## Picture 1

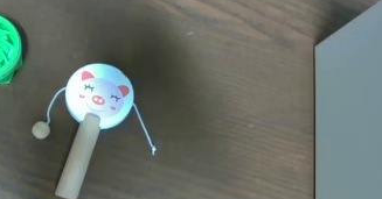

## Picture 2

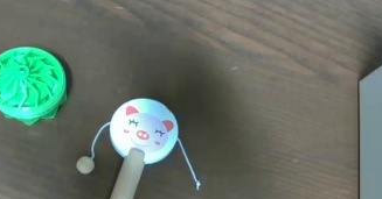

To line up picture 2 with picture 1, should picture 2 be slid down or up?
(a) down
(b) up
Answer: (b) up
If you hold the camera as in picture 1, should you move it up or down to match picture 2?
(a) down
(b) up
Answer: (b) up
